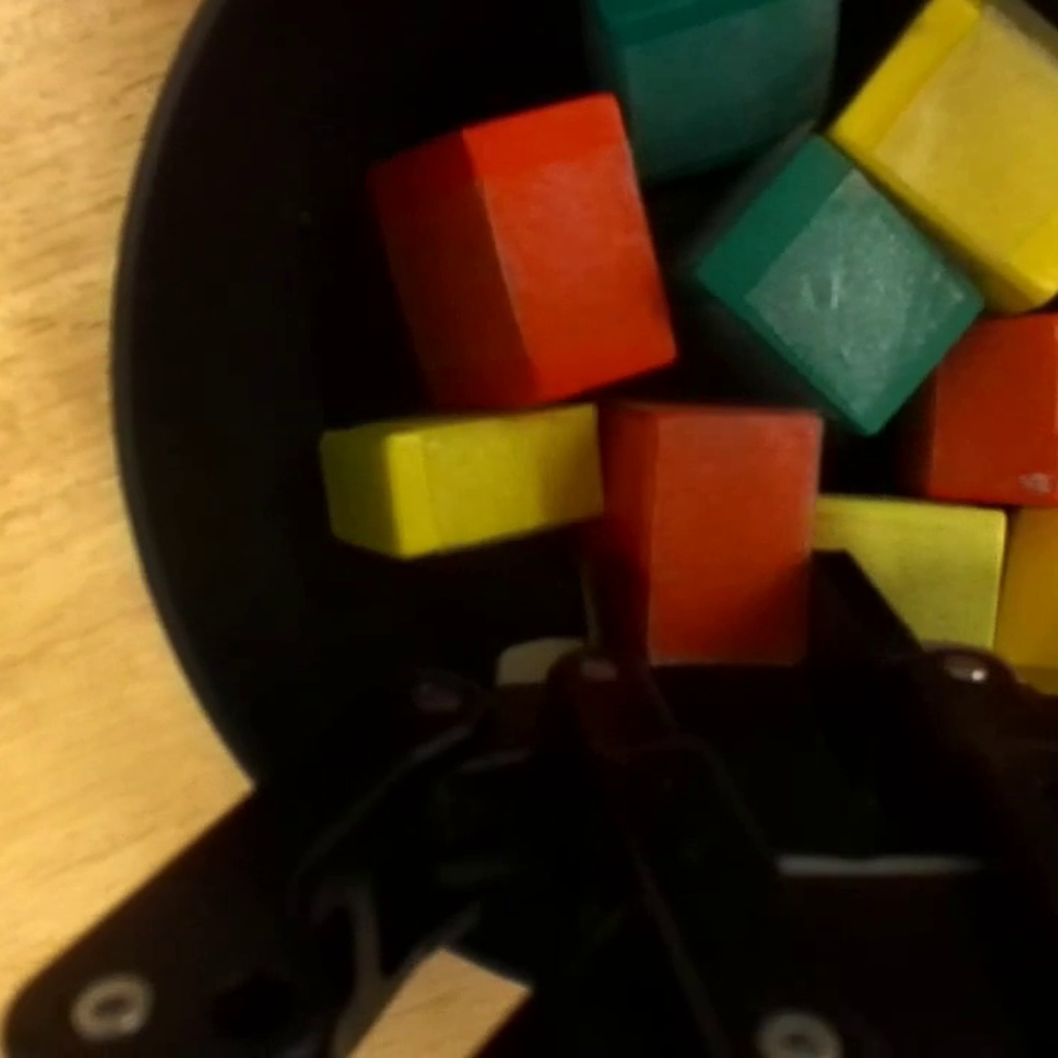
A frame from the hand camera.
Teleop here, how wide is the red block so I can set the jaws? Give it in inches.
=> Roughly 1.2 inches
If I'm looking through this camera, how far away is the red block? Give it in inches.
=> Roughly 6.1 inches
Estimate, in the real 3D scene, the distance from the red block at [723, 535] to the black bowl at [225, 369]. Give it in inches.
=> Roughly 2.9 inches
